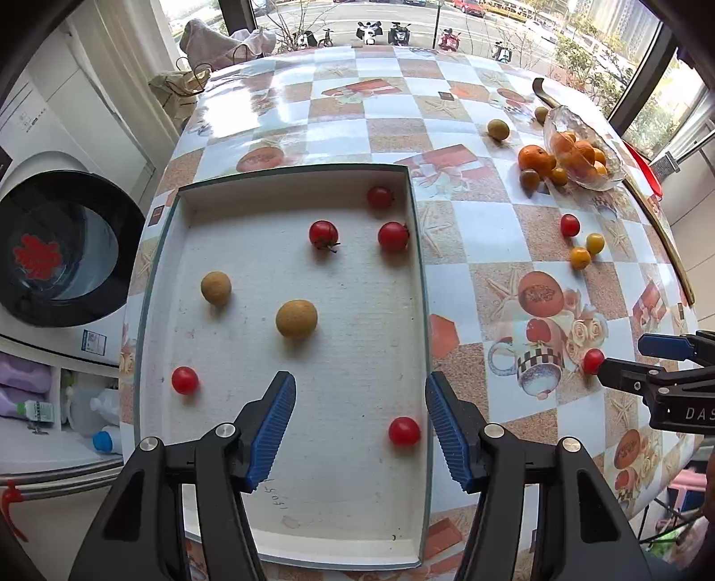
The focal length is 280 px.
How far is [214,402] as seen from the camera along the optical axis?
17.7 centimetres

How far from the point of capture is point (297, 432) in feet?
0.56

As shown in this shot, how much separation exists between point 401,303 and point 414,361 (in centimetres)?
4.3

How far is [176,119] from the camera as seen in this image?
65.1 cm

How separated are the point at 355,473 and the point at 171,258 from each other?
229mm

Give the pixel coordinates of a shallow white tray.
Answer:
(416, 277)

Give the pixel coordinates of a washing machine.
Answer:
(58, 250)

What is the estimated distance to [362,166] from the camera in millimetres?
201

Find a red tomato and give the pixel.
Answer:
(403, 431)

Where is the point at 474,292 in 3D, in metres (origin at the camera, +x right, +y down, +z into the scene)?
(0.089, -0.011, 0.203)

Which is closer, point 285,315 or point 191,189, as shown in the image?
point 285,315

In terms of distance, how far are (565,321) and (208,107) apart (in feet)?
1.75

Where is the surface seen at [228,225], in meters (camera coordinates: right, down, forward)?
(-0.119, -0.072, 0.222)

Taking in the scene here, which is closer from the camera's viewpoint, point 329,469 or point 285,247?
point 329,469

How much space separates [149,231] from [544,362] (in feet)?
1.33

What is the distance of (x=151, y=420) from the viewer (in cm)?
16.0

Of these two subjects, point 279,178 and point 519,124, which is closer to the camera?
point 279,178

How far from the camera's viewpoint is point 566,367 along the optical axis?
18.2 centimetres

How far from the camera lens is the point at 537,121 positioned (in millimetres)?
275

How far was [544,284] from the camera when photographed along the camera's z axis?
0.20 m
